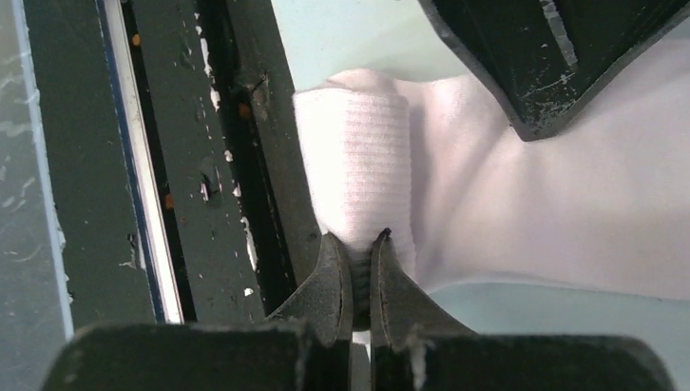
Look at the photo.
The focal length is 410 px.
Depth to the point at <10, 212>, please.
10.0in
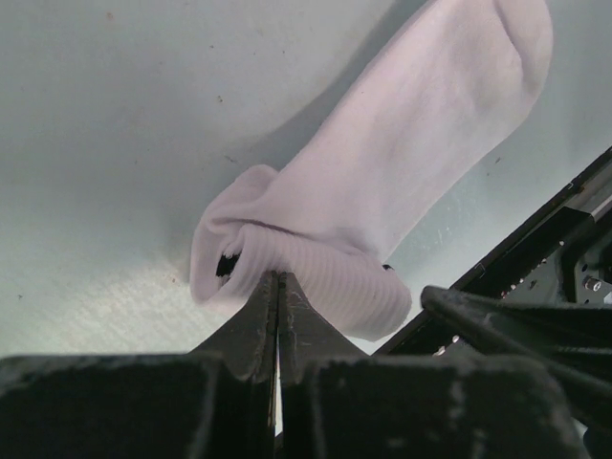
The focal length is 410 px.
Depth to the point at <469, 300>, please.
5.6in
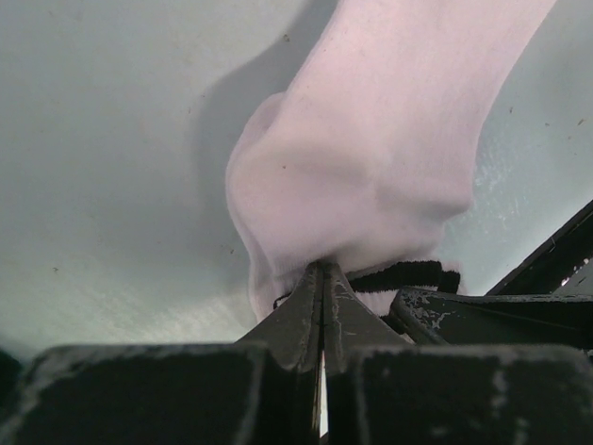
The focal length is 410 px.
Depth to the point at <402, 304>, please.
6.1in
